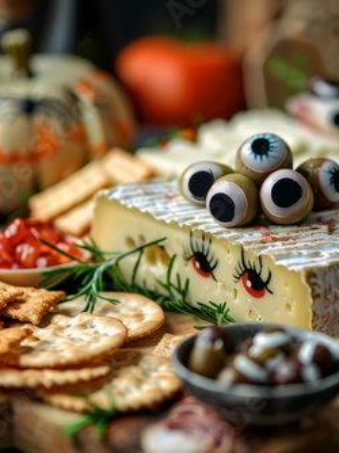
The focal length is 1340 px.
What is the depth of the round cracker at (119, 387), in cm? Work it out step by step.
Endpoints: (58, 407), (166, 357)
Real span ≈ 4.5 cm
Span in the image = √((166 − 58)² + (407 − 357)²) = 119 px
Distance = focal length × real span / span in the image = 1340 × 4.5 / 119 = 50.7 cm
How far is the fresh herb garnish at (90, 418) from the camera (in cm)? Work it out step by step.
Endpoints: (67, 435), (113, 404)
Real span ≈ 2.0 cm
Span in the image = √((113 − 67)² + (435 − 404)²) = 55 px
Distance = focal length × real span / span in the image = 1340 × 2.0 / 55 = 48.7 cm
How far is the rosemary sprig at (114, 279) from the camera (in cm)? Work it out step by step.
Endpoints: (37, 285), (224, 304)
Real span ≈ 8.4 cm
Span in the image = √((224 − 37)² + (304 − 285)²) = 188 px
Distance = focal length × real span / span in the image = 1340 × 8.4 / 188 = 59.9 cm
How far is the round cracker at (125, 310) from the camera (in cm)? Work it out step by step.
Endpoints: (57, 305), (164, 321)
Real span ≈ 4.7 cm
Span in the image = √((164 − 57)² + (321 − 305)²) = 108 px
Distance = focal length × real span / span in the image = 1340 × 4.7 / 108 = 58.3 cm
